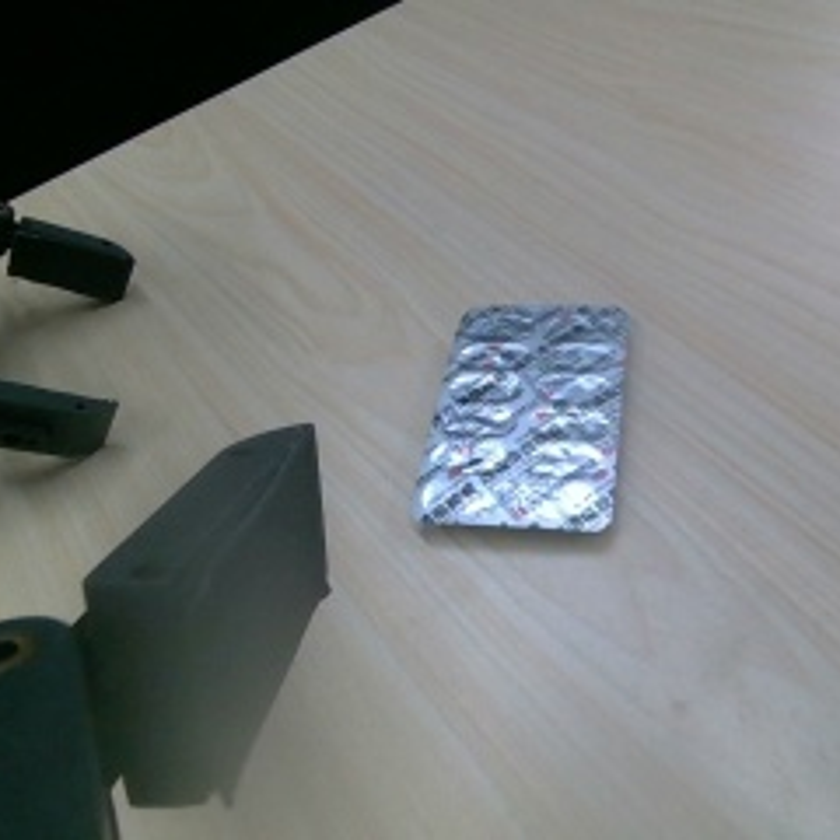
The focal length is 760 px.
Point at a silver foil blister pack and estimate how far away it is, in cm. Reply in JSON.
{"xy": [523, 428], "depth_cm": 22.6}
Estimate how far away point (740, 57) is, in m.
0.35
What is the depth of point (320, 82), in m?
0.40
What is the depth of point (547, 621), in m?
0.20
